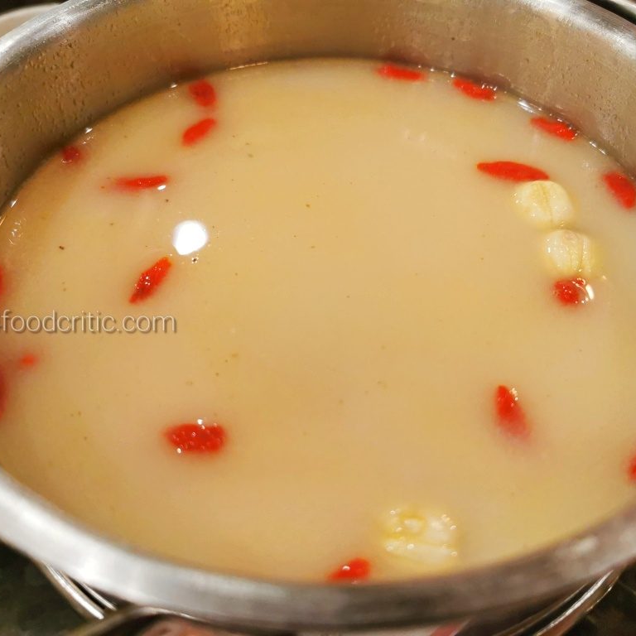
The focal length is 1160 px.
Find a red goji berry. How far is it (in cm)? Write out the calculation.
Location: (512, 171)
Endpoints: (476, 166), (549, 177)
Size in pixels = sqrt((549 - 476)^2 + (177 - 166)^2) = 74 px
Real size ≈ 1.8 cm
Distance = focal length * real size / size in pixels = 1160 * 1.8 / 74 = 28.2 cm
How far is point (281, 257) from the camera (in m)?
0.264
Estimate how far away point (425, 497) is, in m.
0.229
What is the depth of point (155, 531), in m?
0.223
